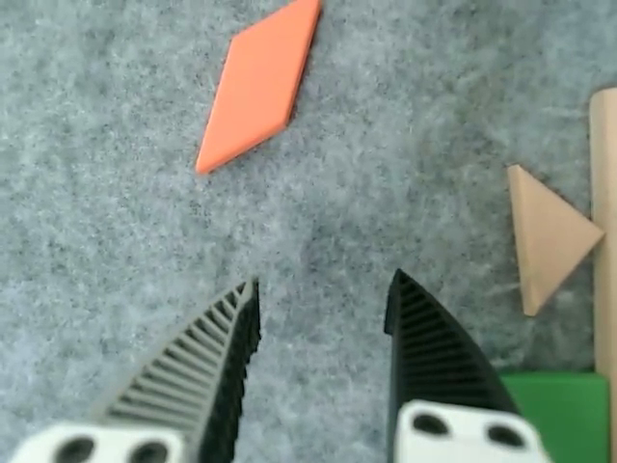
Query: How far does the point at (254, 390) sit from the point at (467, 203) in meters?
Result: 0.094 metres
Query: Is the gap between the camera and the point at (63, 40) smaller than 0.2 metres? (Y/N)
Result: Y
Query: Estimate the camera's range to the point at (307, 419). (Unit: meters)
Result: 0.147 metres
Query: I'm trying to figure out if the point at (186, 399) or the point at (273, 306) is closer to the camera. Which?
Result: the point at (186, 399)
